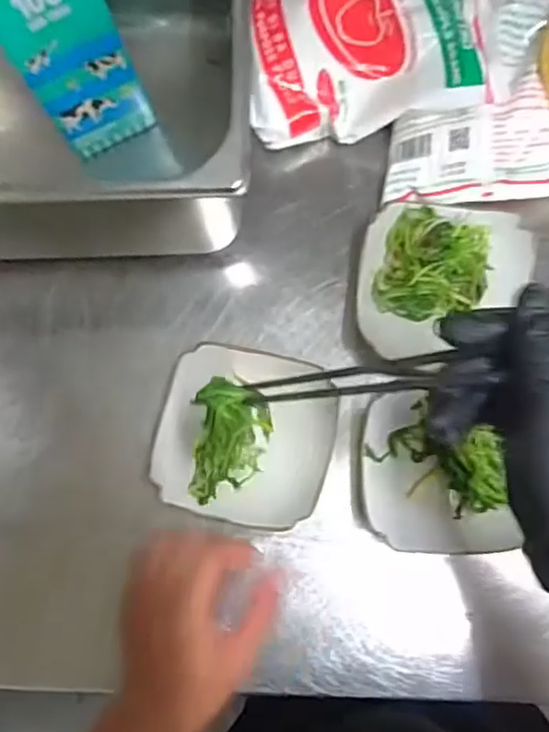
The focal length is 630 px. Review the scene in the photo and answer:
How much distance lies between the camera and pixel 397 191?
1.765 ft

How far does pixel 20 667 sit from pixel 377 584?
0.952 ft

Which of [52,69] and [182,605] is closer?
[182,605]

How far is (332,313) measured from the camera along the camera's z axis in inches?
21.25

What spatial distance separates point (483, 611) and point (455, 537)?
0.309ft

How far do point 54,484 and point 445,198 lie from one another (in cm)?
40.4

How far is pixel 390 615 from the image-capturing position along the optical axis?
1.616 ft

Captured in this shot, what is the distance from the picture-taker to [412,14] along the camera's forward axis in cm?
51.5

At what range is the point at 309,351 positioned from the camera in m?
0.53

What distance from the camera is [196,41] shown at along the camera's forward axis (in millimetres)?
608

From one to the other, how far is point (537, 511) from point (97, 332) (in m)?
0.39

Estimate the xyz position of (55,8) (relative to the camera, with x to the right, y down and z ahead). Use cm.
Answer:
(-14.1, -22.9, 44.4)

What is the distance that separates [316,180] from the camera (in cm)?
58.2

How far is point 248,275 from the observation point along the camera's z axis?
0.56 m

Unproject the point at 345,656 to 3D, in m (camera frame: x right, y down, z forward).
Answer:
(0.058, 0.237, 0.487)

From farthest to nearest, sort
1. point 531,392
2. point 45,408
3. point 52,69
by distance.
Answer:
1. point 45,408
2. point 52,69
3. point 531,392

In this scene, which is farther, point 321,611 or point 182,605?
point 321,611

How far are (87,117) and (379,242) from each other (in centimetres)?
25.4

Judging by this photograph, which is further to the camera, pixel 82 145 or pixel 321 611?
pixel 82 145

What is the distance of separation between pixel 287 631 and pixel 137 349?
26.6 centimetres

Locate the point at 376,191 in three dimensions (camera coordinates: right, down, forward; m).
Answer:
(0.090, -0.151, 0.567)

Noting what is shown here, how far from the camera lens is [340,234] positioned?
1.848ft

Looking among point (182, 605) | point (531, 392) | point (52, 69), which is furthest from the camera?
point (52, 69)
